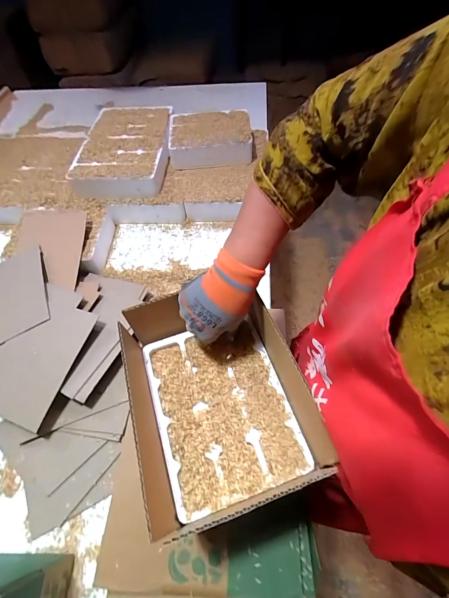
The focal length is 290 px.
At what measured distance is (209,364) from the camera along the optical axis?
439 millimetres

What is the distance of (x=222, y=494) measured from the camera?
0.36 meters

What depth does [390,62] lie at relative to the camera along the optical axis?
232 millimetres

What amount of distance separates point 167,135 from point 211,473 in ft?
2.97

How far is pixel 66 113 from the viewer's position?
4.659 feet

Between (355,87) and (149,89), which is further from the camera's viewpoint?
(149,89)

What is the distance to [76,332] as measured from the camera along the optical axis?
0.61m

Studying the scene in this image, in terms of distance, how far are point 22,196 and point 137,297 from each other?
1.792 ft

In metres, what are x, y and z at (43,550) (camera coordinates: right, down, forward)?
(-0.300, 0.417, 0.476)

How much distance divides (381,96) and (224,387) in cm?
37.2

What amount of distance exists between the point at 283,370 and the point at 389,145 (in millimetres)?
311

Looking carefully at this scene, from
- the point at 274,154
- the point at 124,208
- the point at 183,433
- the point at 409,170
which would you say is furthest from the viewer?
the point at 124,208

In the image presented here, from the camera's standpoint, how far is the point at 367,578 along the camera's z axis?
3.159 ft

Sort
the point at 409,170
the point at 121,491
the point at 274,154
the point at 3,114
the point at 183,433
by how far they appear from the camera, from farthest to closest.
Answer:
the point at 3,114 > the point at 121,491 > the point at 183,433 > the point at 274,154 > the point at 409,170

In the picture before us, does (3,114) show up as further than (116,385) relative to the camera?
Yes

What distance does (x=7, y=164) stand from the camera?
96.6 centimetres

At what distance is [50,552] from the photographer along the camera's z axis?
475 millimetres

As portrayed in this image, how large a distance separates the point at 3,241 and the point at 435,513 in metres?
1.10

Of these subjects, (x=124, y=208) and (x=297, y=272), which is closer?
(x=124, y=208)

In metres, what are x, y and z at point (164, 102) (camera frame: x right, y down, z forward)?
(-0.314, -1.029, 1.505)

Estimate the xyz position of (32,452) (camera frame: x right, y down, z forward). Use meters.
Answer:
(-0.363, 0.290, 0.542)

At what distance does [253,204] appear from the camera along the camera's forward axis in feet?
1.11

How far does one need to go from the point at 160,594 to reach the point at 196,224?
789 millimetres
